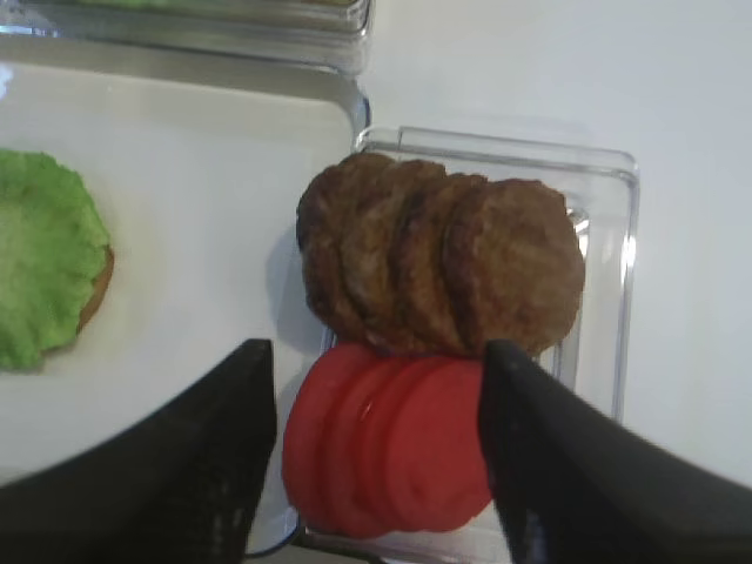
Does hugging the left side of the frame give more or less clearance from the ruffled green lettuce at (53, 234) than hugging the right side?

less

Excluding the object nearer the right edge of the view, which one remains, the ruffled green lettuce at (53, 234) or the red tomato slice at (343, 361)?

the ruffled green lettuce

